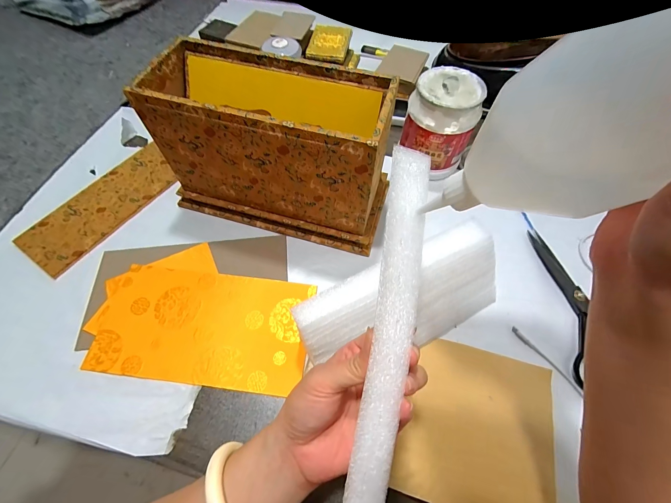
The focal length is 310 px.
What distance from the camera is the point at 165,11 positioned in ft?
2.686

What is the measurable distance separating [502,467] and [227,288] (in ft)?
1.335

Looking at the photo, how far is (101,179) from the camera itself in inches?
20.95

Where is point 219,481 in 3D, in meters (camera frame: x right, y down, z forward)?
(-0.087, 0.174, 0.231)

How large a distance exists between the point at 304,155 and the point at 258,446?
28.3 cm

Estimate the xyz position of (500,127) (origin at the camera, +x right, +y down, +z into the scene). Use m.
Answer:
(0.082, -0.062, 0.151)

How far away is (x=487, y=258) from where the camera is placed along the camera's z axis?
0.396m

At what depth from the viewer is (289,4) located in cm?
91.9

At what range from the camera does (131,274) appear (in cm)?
44.9

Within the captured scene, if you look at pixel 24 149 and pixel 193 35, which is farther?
pixel 193 35

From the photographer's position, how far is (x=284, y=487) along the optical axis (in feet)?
0.724

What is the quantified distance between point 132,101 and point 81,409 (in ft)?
1.227

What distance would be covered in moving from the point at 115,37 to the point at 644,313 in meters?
1.079

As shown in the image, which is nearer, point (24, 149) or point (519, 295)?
point (519, 295)

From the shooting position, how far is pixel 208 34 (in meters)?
0.741

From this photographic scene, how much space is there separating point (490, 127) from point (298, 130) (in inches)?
8.37

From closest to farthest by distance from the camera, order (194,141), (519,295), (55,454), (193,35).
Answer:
(194,141) < (519,295) < (193,35) < (55,454)

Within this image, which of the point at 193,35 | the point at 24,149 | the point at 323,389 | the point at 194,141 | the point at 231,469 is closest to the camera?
the point at 323,389

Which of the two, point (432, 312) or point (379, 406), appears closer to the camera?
point (379, 406)

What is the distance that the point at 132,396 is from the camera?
0.373 meters

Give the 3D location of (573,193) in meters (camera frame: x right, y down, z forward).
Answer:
(0.119, -0.029, 0.152)

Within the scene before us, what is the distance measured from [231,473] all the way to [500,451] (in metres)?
0.298

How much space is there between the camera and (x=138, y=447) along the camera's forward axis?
34.6cm
